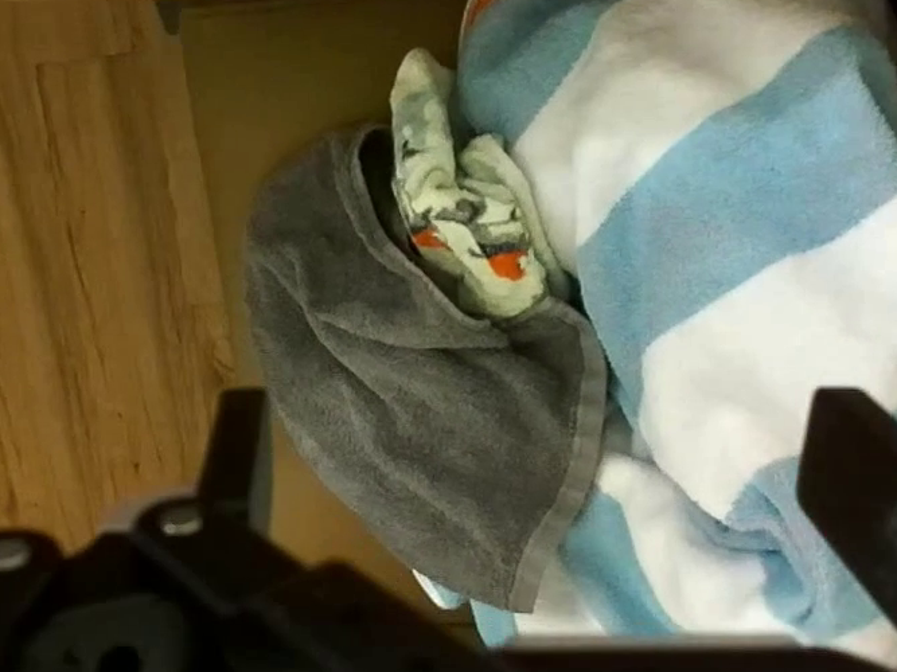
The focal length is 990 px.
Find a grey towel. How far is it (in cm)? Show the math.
Pixel: (440, 403)
Edges: (253, 211), (574, 516)
Span in the image = √((574 − 253)² + (516 − 211)²) = 443 px
True span ≈ 32.3 cm
Depth = focal length × true span ÷ span in the image = 990 × 32.3 ÷ 443 = 72.2 cm
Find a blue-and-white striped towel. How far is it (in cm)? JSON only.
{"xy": [679, 77], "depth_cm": 58.3}
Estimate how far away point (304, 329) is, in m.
0.725
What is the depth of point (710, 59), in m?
0.579
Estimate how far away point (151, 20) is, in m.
1.268
